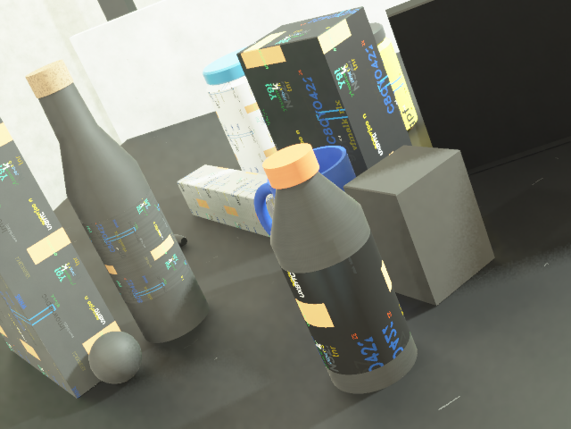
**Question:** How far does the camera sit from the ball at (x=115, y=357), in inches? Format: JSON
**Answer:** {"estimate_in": 22.9}

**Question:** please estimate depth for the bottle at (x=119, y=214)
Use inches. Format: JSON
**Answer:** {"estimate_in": 23.3}

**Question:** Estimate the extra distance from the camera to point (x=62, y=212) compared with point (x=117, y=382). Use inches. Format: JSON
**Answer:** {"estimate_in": 19.7}

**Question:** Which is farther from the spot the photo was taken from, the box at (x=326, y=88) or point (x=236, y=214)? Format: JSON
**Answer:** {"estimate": "point (x=236, y=214)"}

